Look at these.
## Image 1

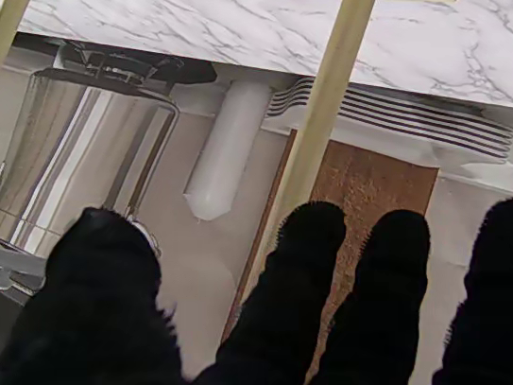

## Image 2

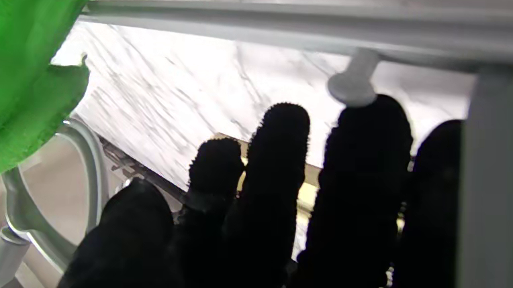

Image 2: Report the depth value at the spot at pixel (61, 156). 84.2 cm
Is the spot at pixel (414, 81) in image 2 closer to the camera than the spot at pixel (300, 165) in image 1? yep
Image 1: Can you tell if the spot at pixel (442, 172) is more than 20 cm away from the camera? yep
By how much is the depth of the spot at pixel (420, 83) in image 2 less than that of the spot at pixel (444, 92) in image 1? 27.6 cm
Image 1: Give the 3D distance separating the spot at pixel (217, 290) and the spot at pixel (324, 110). 34.5 cm
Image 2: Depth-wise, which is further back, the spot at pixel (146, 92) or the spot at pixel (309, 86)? the spot at pixel (146, 92)
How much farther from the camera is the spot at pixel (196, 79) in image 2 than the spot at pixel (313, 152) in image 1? 4.6 cm
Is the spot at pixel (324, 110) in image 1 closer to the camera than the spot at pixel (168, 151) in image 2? yep
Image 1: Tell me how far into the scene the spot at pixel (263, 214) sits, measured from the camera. 54.9 cm
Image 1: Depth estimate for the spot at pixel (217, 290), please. 54.7 cm
